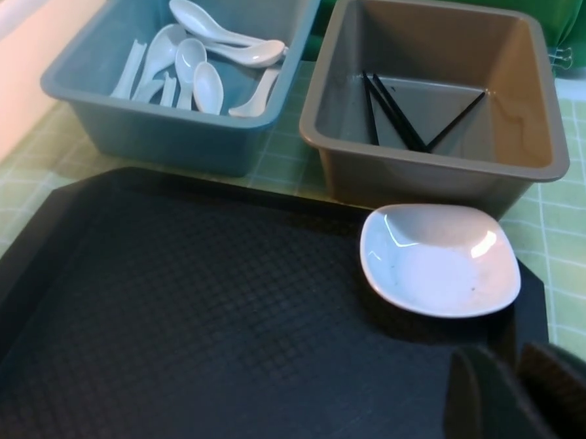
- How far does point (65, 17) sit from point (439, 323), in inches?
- Roughly 19.1 in.
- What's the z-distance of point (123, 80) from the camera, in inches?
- Roughly 25.8 in.
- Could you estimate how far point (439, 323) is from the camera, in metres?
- Roughly 0.473 m.
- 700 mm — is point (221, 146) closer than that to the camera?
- Yes.
